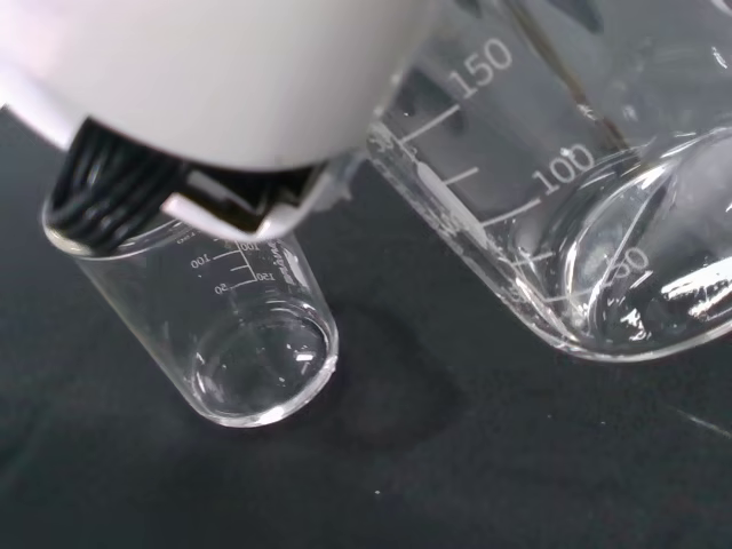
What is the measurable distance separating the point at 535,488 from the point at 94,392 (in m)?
0.180

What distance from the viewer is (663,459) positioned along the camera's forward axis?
20.5 centimetres

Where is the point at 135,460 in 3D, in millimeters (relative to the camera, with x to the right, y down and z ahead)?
(-85, 68, 257)

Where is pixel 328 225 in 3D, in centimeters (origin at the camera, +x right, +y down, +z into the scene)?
(-1.9, -2.3, 32.3)

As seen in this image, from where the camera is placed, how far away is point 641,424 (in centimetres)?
21.4

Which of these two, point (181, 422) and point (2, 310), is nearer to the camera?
point (181, 422)

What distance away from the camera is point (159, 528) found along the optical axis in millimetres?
234

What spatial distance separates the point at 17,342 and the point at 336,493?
18.5 cm

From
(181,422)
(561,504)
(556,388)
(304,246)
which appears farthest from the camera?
(304,246)

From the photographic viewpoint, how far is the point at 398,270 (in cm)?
29.0

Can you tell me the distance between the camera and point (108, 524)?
240 mm

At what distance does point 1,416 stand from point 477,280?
0.204 meters

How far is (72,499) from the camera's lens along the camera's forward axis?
0.827 feet

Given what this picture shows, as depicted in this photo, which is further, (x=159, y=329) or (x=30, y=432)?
(x=30, y=432)

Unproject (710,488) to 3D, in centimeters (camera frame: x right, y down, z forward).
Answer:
(9.5, 5.9, 19.5)

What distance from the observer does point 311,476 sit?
0.232 m

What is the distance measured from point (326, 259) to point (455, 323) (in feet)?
0.238

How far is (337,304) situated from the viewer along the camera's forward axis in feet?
0.937

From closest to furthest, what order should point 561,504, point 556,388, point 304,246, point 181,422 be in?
point 561,504 → point 556,388 → point 181,422 → point 304,246

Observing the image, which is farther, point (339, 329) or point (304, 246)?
point (304, 246)

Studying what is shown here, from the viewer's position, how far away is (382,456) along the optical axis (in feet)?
0.755

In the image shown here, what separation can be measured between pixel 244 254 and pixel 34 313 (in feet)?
0.433

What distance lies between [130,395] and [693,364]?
0.680 ft
